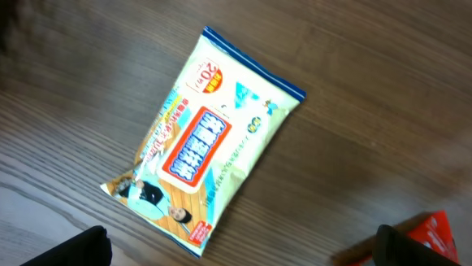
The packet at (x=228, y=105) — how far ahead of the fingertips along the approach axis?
~21.6 centimeters

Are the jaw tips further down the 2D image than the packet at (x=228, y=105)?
yes

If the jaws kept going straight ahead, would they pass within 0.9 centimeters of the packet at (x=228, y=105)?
no

